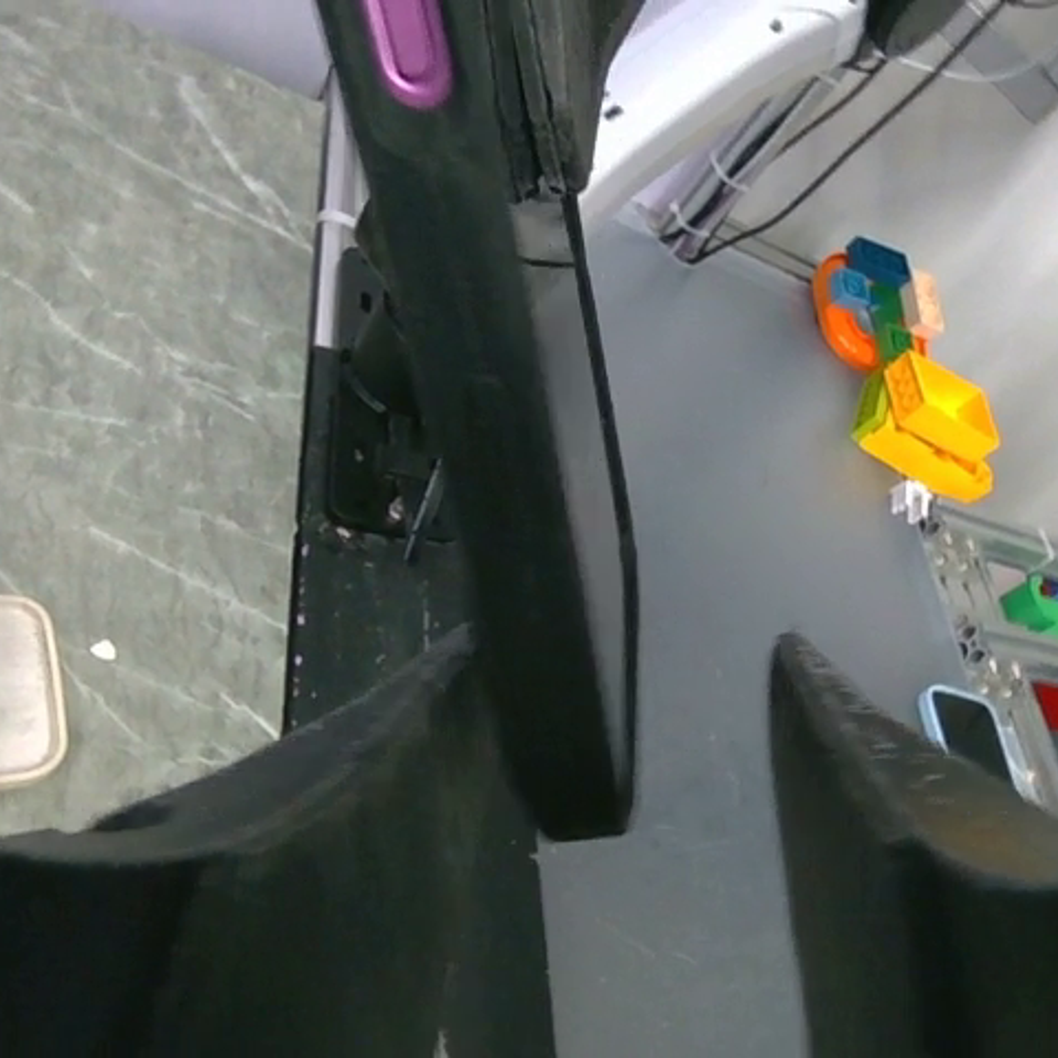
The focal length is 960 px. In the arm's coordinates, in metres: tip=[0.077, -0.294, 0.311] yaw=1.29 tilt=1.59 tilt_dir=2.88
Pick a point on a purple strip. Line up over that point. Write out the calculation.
Purple strip: pixel (402, 76)
Where the gripper would land: (216, 1031)
Error right in the image ≈ -0.061 m (as if seen from straight overhead; perspective puts the point's pixel right of the landing spot)
Error up in the image ≈ -0.009 m (as if seen from straight overhead; perspective puts the point's pixel above the landing spot)
Image right, in the arm's axes = (cos(yaw), sin(yaw)) = (cos(1.29), sin(1.29)) = (0.277, 0.961)
Image up, in the arm's axes = (-sin(yaw), cos(yaw)) = (-0.961, 0.277)
Move = error right × image right + error up × image up = -0.061 × (0.277, 0.961) + (-0.009) × (-0.961, 0.277) = (-0.008, -0.061) m
New position = tip + move = (0.077, -0.294) + (-0.008, -0.061) = (0.069, -0.355) m
Length of the move = √((-0.008)² + (-0.061)²) = 0.062 m
Lined up to begin with (within 0.02 m)? 0.062 ≥ 0.02, so no
